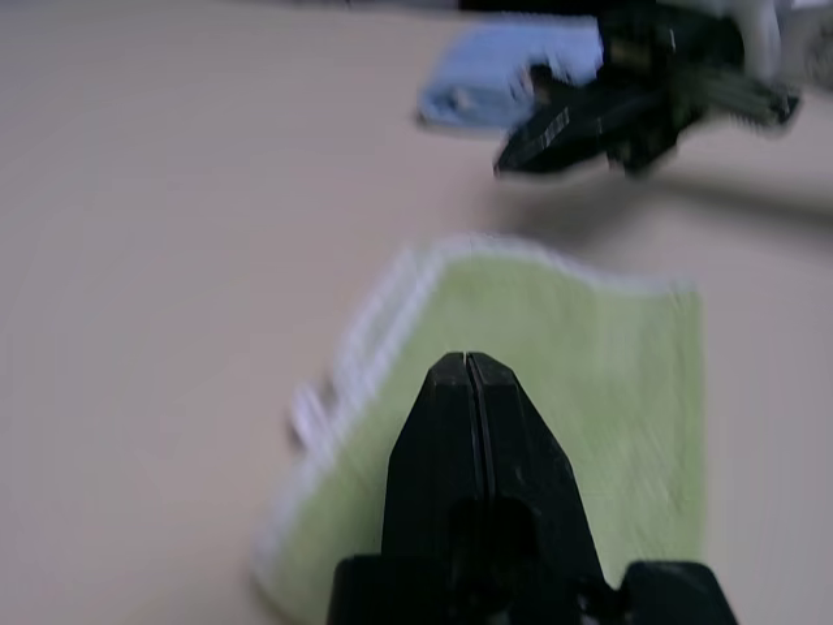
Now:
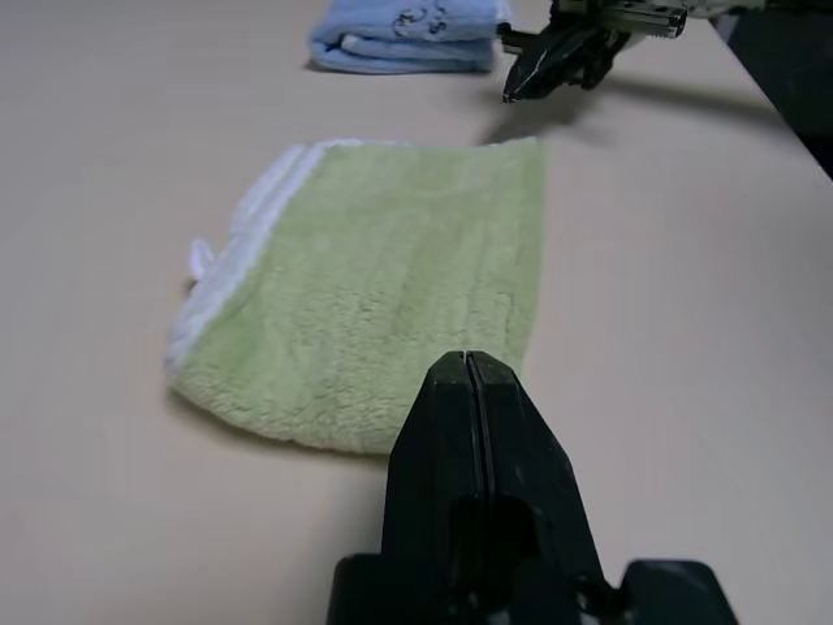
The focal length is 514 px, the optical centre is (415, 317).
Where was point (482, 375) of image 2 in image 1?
on the gripper
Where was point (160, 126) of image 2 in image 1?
[268, 194]
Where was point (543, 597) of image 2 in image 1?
on the gripper
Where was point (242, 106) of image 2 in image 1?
[349, 171]
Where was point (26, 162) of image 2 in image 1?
[143, 233]
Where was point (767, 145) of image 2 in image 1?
out of view
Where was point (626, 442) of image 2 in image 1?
out of view
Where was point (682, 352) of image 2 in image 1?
out of view
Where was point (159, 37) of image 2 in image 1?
[271, 82]
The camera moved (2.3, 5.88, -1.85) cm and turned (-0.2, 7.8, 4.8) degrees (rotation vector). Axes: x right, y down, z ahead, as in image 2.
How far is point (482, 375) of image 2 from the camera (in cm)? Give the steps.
Match in image 1: it moves with the camera, so can't triangulate
Depth by eye: about 10.2 cm
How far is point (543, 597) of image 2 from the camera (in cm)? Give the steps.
Match in image 1: it moves with the camera, so can't triangulate
Depth by eye: about 5.8 cm
